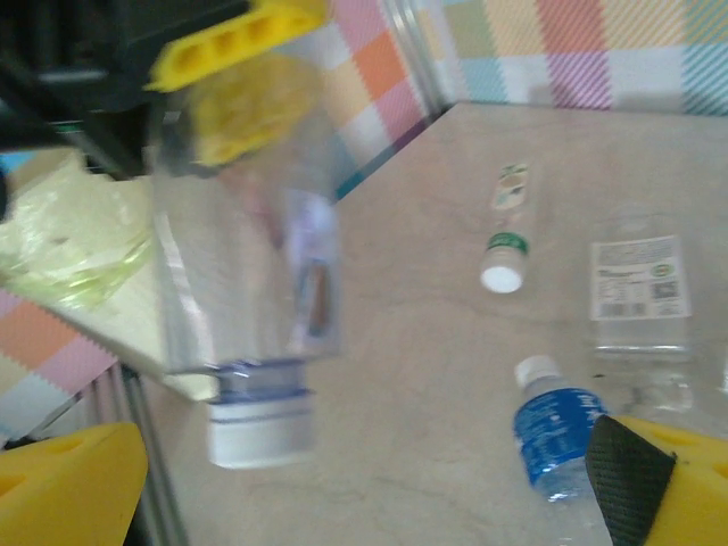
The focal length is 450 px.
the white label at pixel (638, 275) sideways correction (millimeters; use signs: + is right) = +211
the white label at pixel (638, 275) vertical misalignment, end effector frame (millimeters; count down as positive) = +78
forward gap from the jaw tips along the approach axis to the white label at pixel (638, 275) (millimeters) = 237
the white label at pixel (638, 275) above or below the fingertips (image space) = above
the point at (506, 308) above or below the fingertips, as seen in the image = above
